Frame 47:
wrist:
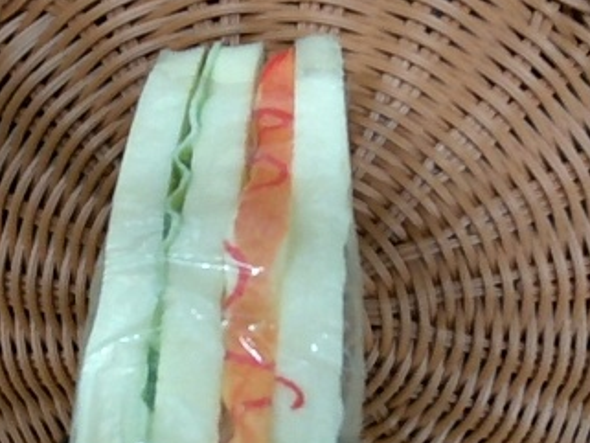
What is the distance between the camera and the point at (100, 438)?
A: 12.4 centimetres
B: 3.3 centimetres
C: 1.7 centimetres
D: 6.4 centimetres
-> A
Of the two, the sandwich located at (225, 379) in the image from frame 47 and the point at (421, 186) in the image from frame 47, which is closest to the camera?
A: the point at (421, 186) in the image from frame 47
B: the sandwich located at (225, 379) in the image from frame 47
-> B
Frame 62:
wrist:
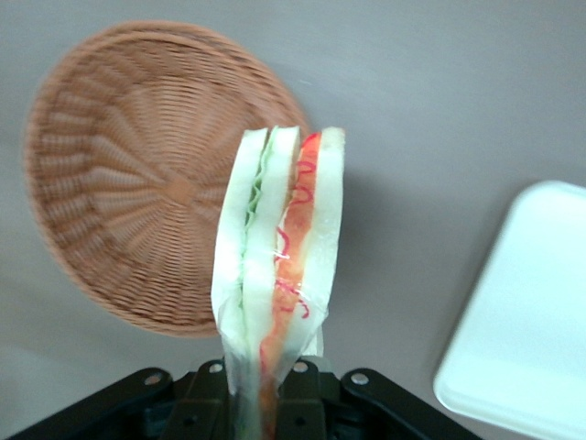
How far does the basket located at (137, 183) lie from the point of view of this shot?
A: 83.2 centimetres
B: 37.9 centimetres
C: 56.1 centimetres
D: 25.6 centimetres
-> B
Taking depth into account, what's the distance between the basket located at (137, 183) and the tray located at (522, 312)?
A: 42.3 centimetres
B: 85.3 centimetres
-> A
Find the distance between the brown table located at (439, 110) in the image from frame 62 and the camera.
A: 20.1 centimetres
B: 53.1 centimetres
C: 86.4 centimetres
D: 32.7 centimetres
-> D
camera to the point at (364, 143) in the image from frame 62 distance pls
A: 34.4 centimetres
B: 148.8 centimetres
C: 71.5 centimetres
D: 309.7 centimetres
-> A
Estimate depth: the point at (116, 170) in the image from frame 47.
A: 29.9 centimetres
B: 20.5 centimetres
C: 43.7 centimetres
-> B
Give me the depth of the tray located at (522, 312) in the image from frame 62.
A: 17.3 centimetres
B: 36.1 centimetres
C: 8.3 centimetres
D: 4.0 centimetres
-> B
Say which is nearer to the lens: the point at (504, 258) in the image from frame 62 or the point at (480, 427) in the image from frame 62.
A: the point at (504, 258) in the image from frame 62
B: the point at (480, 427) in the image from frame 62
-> A
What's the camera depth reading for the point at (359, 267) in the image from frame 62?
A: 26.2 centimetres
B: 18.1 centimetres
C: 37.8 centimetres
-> C
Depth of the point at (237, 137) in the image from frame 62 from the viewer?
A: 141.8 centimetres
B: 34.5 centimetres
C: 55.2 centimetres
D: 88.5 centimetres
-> B
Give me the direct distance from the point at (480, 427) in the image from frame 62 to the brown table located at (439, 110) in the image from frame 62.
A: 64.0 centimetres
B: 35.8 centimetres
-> B
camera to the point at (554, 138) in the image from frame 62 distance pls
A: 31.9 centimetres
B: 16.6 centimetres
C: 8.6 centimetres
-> A
